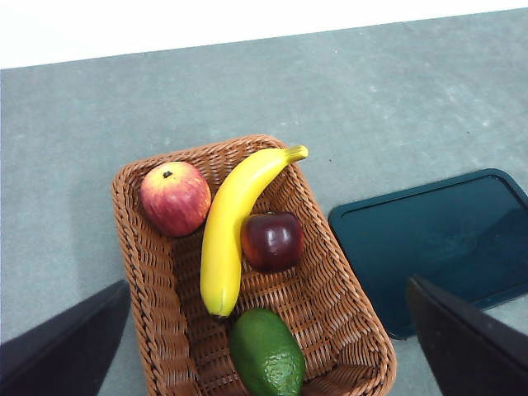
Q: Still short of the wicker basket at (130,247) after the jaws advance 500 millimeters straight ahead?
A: no
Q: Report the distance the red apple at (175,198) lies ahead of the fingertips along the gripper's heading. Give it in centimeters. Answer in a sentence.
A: The forward distance from the fingertips along the gripper's pointing direction to the red apple at (175,198) is 24.0 centimeters.
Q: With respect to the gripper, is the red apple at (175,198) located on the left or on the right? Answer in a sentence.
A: With respect to the fingers, the red apple at (175,198) is located on the left.
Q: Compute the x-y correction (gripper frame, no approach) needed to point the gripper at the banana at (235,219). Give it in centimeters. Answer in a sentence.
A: To center the banana at (235,219) on the tool axis, the gripper moves 3.7 centimeters left and 8.4 centimeters down.
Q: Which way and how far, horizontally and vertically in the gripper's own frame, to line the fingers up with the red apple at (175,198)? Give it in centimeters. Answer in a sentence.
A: In the tool frame, pointing the fingers straight at the red apple at (175,198) calls for a shift of 9.4 centimeters left and 5.8 centimeters down.
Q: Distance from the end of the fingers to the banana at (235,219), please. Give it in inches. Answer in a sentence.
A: Right now, the banana at (235,219) is 10.5 inches from the gripper tips.
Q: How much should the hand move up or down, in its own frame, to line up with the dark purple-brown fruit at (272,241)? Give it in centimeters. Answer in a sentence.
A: The up/down move of the end effector in its own frame that lines it up with the dark purple-brown fruit at (272,241) is 9.4 centimeters down.
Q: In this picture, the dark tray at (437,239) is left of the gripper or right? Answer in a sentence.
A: To line up with the dark tray at (437,239), the gripper must shift right.
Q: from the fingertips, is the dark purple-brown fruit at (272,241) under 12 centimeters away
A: no
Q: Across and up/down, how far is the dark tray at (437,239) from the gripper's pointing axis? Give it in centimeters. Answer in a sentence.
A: To line the gripper up with the dark tray at (437,239) in its own frame, it should move 20.0 centimeters right and 13.3 centimeters down.
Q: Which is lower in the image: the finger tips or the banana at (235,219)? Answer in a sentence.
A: In the image, the finger tips appear lower than the banana at (235,219).
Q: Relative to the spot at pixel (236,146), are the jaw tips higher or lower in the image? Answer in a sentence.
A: The jaw tips are lower in the image.
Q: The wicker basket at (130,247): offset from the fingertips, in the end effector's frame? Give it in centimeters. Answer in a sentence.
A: Using the gripper's own axes, the move from the fingertips to the wicker basket at (130,247) is 13.2 centimeters left, 9.6 centimeters down and 20.9 centimeters forward.
